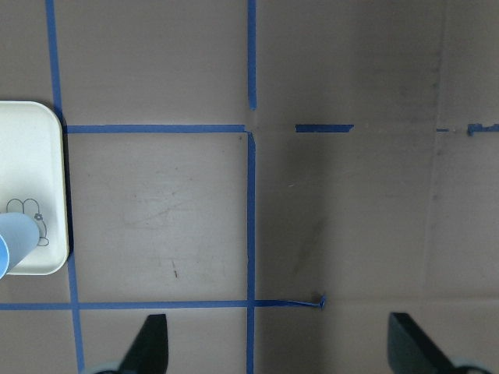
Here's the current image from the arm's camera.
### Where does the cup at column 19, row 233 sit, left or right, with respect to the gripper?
left

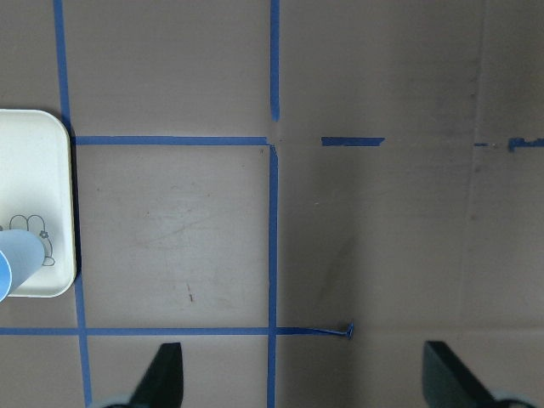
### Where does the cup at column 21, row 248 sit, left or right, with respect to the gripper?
left

